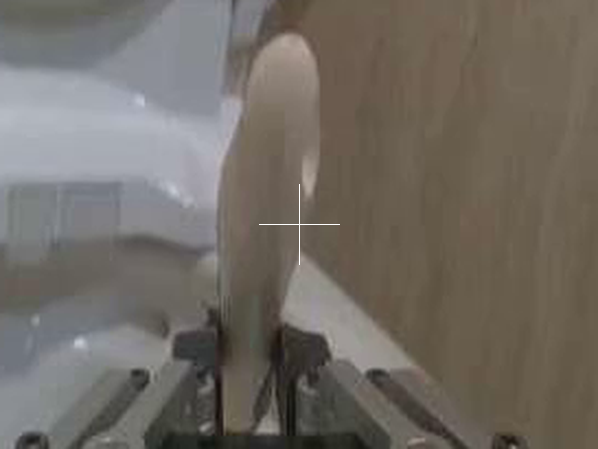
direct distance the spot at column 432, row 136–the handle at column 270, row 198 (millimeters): 671
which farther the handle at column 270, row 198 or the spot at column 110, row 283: spot at column 110, row 283
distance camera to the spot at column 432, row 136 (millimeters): 815
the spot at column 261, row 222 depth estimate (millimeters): 168
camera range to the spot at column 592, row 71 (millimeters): 688
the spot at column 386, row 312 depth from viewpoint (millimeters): 870
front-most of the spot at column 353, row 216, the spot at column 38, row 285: spot at column 38, row 285
